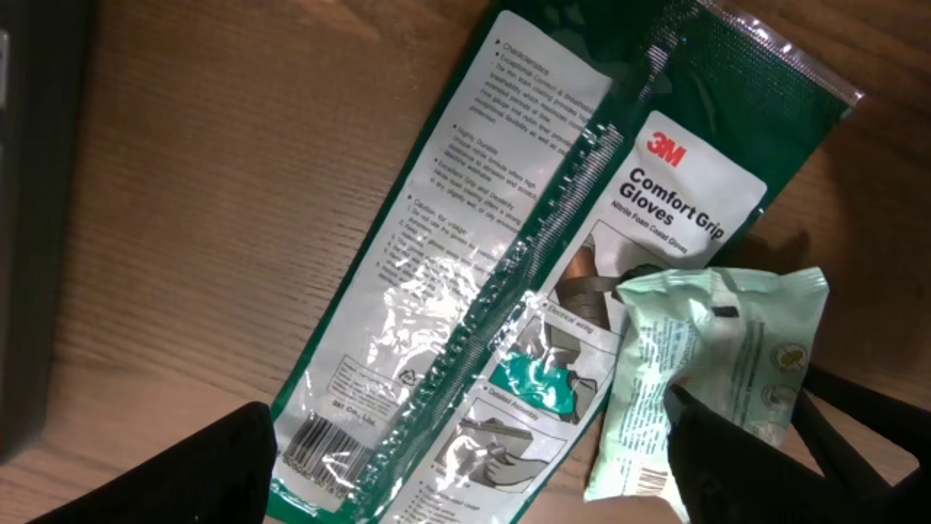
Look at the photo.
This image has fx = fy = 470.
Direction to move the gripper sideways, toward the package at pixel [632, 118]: right.
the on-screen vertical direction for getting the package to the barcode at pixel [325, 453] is down
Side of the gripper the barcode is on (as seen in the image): left
